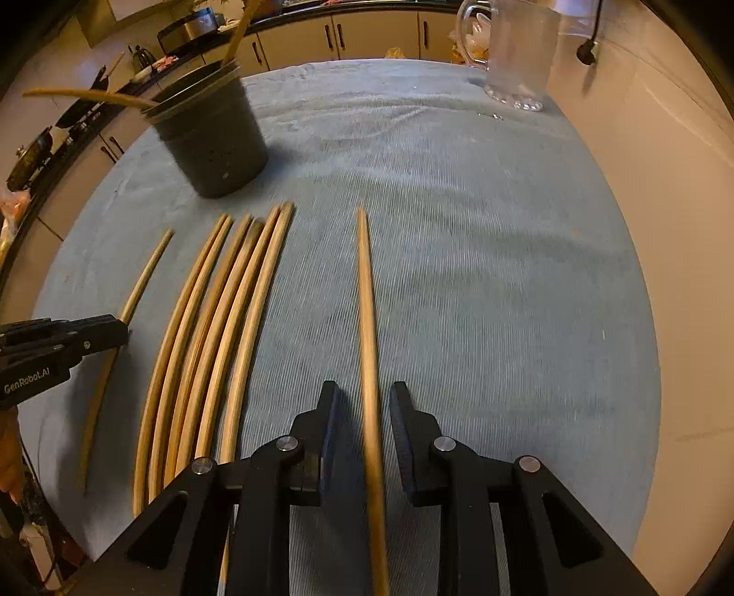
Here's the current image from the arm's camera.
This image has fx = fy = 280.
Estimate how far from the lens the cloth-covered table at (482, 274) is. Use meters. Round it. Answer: roughly 0.15 meters
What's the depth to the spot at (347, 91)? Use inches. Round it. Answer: roughly 10 inches
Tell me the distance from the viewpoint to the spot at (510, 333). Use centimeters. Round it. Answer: roughly 13 centimeters
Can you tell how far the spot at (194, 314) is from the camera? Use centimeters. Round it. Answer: roughly 16 centimeters
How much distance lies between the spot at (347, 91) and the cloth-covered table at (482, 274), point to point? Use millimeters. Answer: roughly 275 millimeters
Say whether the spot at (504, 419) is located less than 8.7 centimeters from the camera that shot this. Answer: no
